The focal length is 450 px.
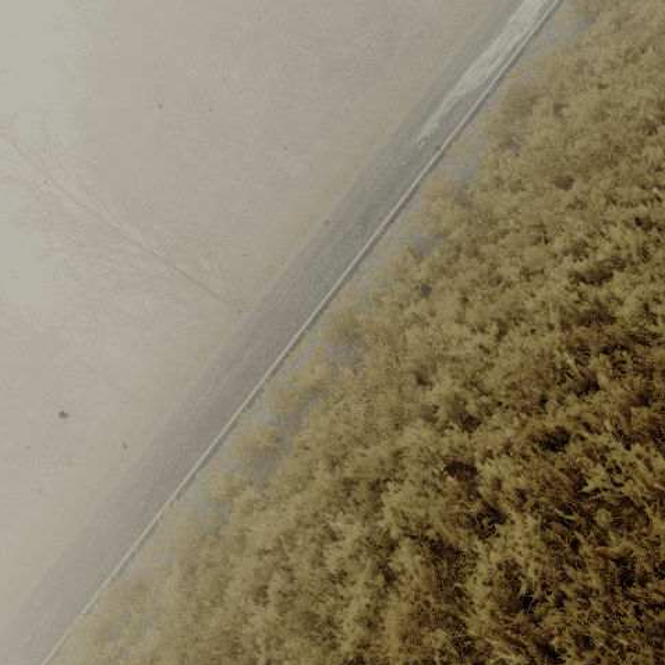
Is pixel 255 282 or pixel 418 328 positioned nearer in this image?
pixel 418 328

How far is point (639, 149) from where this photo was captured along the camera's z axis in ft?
18.5

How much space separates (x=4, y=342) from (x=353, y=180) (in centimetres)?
2392

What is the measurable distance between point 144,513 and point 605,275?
479 inches

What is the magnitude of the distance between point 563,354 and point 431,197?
5.65m

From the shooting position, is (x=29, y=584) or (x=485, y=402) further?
(x=29, y=584)

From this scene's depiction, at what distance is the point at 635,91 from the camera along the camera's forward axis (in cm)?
629

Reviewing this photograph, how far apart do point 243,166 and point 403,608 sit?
113 ft

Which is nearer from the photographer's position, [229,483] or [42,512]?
[229,483]

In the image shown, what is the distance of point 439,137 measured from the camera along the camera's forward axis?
40.6ft

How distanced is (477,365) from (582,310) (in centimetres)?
126

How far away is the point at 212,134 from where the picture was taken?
2955cm

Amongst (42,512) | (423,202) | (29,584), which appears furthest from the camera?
(42,512)

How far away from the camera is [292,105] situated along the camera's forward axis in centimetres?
3197

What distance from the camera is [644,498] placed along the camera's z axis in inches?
140

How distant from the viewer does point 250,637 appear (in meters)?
5.75

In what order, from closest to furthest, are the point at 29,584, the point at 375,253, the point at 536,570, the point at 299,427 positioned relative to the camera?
the point at 536,570 < the point at 299,427 < the point at 375,253 < the point at 29,584

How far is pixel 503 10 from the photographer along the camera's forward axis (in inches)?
614

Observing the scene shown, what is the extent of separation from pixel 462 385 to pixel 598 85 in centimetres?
606

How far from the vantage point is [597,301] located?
189 inches

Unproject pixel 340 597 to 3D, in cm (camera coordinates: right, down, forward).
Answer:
(10, 303, 538)
